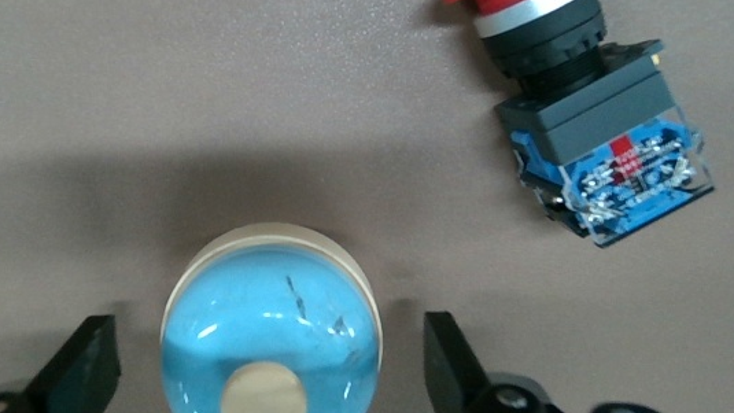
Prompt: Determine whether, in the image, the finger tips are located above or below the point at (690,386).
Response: above

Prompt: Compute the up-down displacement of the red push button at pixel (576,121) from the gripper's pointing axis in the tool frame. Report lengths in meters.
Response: up 0.066 m

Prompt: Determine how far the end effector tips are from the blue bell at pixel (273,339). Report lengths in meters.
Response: 0.039 m

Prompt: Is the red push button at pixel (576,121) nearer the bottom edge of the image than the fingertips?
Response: no

